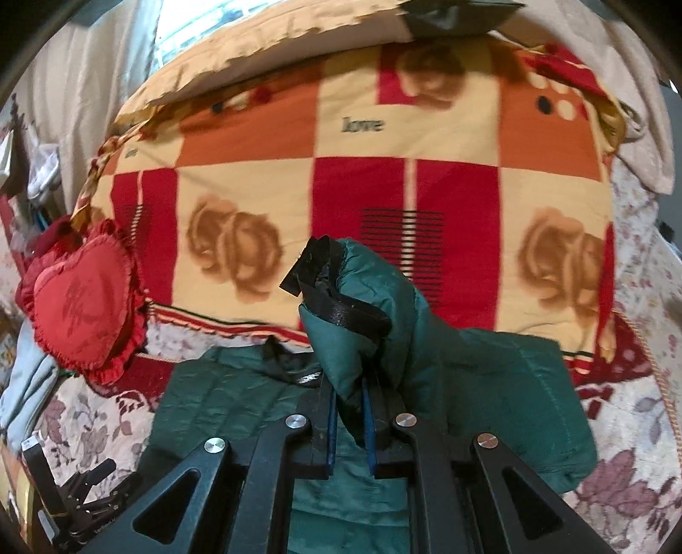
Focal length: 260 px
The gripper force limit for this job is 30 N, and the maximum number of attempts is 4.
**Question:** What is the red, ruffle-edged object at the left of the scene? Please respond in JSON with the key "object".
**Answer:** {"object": "heart-shaped cushion"}

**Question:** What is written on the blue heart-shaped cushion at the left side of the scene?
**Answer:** The heart-shaped cushion is red rather than blue, and the marking on it is not clearly legible.

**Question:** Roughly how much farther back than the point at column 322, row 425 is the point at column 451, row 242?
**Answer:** Around 0.264 m

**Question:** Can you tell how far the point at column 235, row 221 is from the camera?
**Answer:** Around 0.394 m

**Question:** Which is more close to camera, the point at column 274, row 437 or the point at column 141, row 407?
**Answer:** The point at column 274, row 437

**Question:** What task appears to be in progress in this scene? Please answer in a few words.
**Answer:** Handling or folding a garment.

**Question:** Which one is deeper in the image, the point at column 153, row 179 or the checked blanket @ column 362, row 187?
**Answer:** The point at column 153, row 179

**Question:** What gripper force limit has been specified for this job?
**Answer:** The specified gripper force limit is 30 N.

